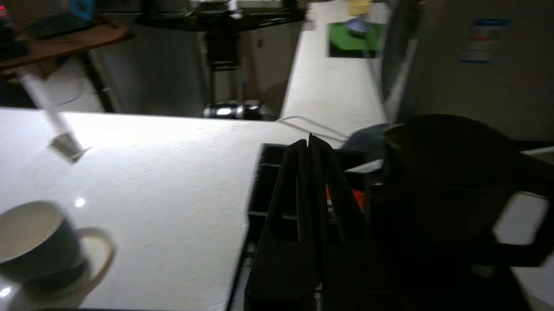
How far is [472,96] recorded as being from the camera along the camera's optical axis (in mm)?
487

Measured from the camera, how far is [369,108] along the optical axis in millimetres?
677

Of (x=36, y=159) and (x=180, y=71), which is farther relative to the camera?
(x=180, y=71)

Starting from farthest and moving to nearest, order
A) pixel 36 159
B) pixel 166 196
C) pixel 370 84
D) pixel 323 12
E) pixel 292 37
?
1. pixel 292 37
2. pixel 323 12
3. pixel 370 84
4. pixel 36 159
5. pixel 166 196

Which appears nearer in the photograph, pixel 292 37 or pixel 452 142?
pixel 452 142

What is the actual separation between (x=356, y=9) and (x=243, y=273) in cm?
117.3

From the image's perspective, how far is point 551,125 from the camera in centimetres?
50.0

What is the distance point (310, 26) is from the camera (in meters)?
1.147

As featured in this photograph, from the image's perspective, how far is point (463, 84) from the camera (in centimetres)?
47.5

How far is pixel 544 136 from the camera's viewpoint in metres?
0.516

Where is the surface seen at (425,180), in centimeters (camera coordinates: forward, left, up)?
(27.3, -13.9, -2.3)

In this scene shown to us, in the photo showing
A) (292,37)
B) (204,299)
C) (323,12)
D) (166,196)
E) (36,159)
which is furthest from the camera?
(292,37)

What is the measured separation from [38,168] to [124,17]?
3.796 ft

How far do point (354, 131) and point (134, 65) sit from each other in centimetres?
148.1

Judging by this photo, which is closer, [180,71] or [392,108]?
[392,108]

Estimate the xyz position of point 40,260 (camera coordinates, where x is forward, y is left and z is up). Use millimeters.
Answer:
(340, 269, -120)

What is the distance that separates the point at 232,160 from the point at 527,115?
52.5cm

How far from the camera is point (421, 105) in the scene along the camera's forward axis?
0.508 meters

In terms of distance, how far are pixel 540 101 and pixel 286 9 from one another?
1108mm

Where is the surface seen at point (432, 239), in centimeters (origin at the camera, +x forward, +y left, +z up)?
(30.9, -16.5, -8.9)

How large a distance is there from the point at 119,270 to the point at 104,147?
307 millimetres

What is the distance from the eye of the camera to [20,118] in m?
0.728

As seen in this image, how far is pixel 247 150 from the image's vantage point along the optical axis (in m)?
0.588
